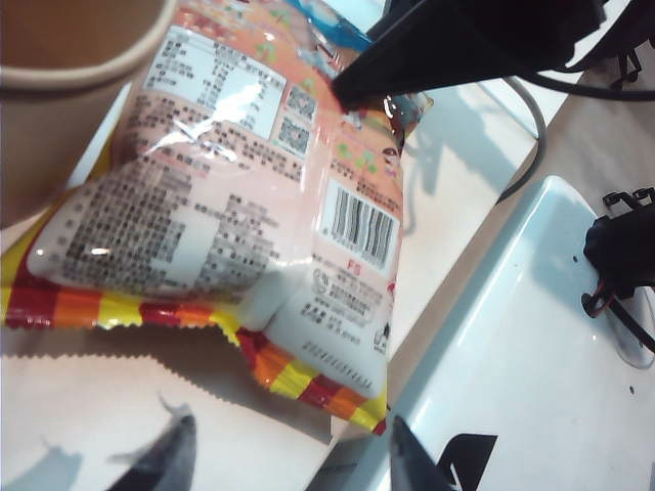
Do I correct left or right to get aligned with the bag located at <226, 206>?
Left.

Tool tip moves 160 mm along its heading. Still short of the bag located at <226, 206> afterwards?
No.

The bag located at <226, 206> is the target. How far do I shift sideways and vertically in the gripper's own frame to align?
Left 25 mm / up 21 mm.

